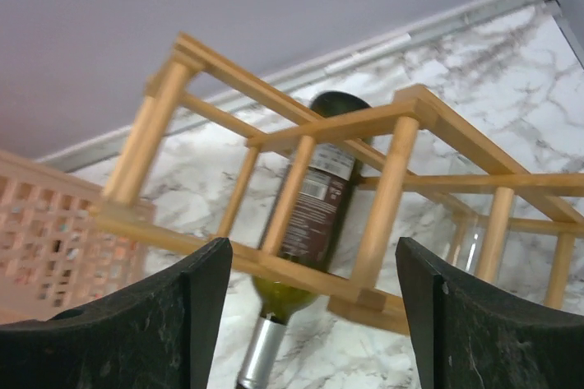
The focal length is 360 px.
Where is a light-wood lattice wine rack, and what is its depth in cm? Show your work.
Location: (416, 111)
Edge pixels: (353, 320), (432, 93)
Apparent span = sqrt((432 - 353)**2 + (320 - 93)**2) = 240 px
Physical span ~ 12.9 cm
Distance from the camera = focal length * physical span / apparent span = 360 * 12.9 / 240 = 19.4 cm
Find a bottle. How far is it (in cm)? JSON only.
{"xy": [307, 248], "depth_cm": 31.1}
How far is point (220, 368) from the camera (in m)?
0.406
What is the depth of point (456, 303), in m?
0.083
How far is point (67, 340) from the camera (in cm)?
5.7
